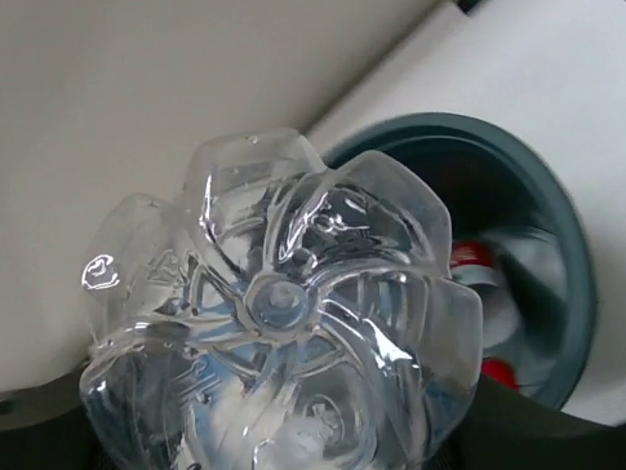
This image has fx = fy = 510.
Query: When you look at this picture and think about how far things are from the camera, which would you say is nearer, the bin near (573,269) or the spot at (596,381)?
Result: the bin near (573,269)
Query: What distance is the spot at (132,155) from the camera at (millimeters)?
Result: 627 millimeters
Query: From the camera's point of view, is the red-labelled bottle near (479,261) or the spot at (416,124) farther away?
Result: the red-labelled bottle near (479,261)
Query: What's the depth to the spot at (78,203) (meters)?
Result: 0.654 meters
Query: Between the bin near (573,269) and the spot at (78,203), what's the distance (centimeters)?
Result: 59.4 centimeters
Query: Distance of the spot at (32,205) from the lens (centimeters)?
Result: 62.6 centimeters
